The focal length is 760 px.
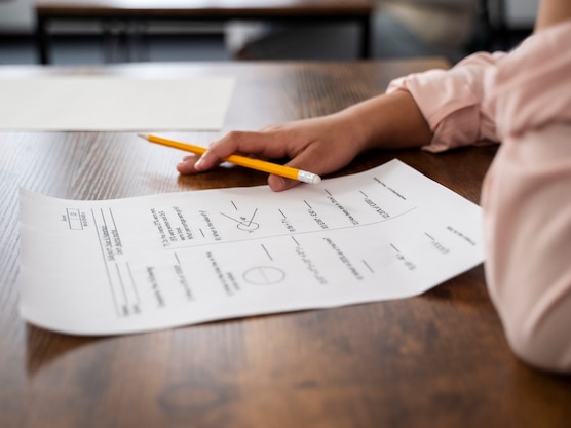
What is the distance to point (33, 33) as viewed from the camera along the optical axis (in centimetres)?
462

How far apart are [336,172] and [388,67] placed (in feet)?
1.61

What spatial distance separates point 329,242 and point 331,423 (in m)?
0.21

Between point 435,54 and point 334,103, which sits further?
point 435,54

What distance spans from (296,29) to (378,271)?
2214 millimetres

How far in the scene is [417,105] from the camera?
839 mm

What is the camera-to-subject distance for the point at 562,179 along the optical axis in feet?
1.33

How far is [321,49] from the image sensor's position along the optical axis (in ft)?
7.84

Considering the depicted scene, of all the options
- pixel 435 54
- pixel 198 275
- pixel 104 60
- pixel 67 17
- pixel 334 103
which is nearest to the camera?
pixel 198 275

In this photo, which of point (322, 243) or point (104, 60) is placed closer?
point (322, 243)

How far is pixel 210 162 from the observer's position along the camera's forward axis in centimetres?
75

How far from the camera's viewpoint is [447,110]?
82 centimetres

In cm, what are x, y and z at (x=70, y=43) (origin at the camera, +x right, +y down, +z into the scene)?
(-130, -103, 458)

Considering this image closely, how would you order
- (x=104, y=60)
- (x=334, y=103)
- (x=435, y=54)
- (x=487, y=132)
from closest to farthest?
1. (x=487, y=132)
2. (x=334, y=103)
3. (x=435, y=54)
4. (x=104, y=60)

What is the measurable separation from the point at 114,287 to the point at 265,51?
75.1 inches

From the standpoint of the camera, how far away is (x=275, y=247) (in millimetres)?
573

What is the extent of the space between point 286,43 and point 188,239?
76.2 inches

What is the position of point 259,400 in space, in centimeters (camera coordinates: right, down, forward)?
(-1, 10, 40)

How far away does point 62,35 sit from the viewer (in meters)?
4.68

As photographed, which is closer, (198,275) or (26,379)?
(26,379)

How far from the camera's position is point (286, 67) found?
1208 millimetres

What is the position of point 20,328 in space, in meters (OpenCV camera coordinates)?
(-0.17, 0.07, 0.47)

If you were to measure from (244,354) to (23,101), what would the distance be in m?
0.71
